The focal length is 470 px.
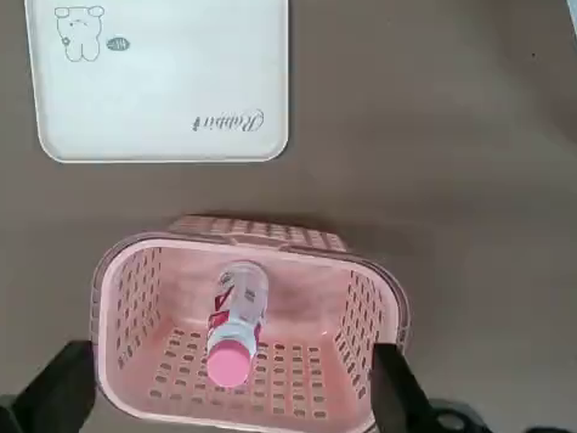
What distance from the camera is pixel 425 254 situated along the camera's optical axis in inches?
24.31

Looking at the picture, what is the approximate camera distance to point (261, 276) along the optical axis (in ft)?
1.906

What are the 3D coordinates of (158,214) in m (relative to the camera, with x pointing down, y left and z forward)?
(-0.003, 0.167, 0.597)

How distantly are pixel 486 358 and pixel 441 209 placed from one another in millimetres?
218

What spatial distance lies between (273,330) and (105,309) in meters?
0.249

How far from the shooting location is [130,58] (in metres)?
0.548

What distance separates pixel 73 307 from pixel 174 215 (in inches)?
7.58

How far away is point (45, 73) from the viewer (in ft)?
1.805

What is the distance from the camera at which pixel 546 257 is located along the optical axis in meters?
0.621

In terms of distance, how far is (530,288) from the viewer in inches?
24.87

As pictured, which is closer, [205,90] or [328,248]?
[328,248]

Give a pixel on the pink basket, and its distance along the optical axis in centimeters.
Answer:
(133, 406), 47.8 centimeters

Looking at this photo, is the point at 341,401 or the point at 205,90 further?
the point at 205,90

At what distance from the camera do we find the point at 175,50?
54.7cm

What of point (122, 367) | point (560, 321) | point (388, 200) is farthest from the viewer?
point (560, 321)

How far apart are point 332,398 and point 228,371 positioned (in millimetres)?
163

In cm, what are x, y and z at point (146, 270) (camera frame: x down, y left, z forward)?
(6.3, 16.6, 54.4)

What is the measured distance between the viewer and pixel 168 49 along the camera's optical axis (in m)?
0.547
